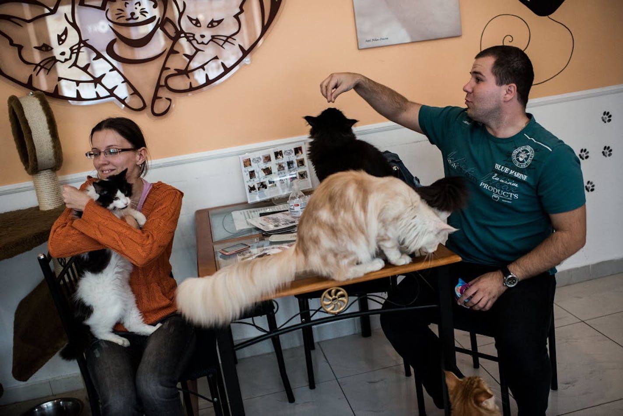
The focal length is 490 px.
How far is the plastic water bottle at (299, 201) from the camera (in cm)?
200.8
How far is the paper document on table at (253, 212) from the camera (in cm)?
216.8
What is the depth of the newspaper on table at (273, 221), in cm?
195.3
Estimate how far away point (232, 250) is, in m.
1.715
